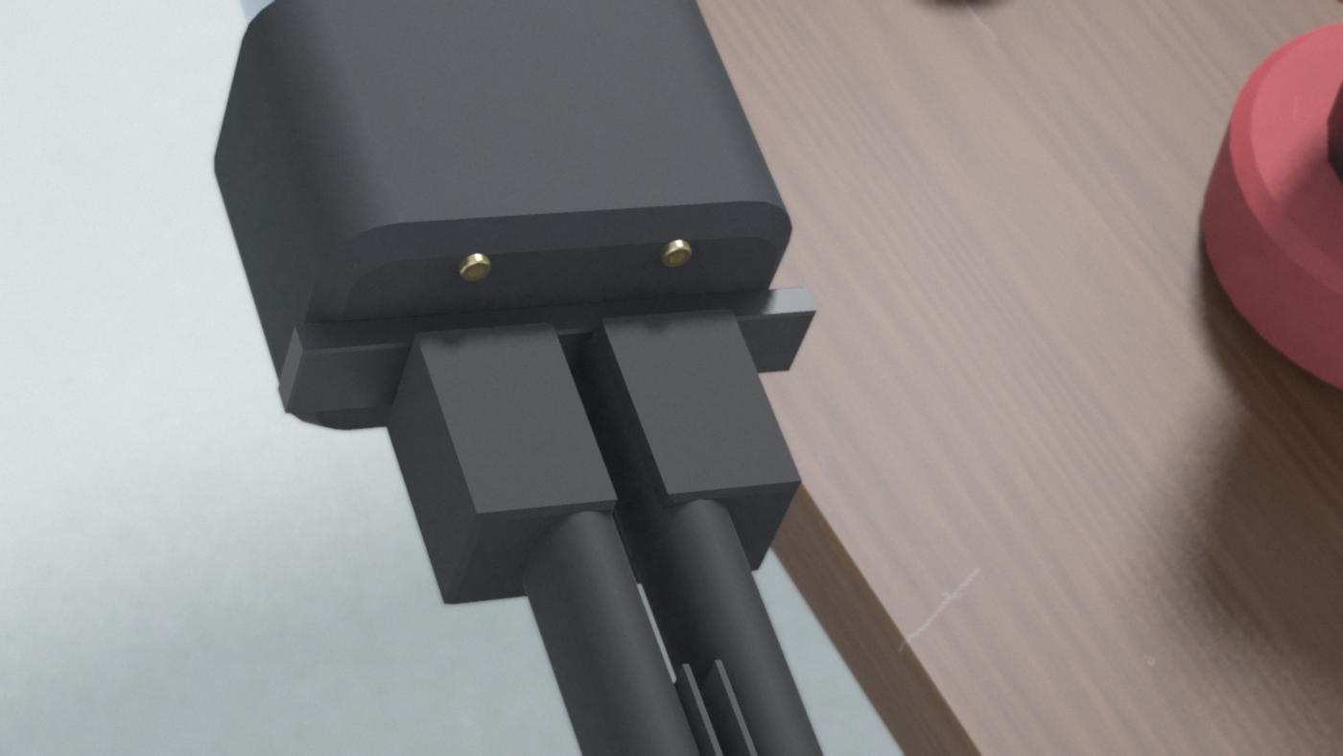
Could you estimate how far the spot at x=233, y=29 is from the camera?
2.13 m
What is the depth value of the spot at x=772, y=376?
0.76 m
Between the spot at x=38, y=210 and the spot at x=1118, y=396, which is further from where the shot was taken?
the spot at x=38, y=210
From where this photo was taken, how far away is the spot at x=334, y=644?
1.83 m
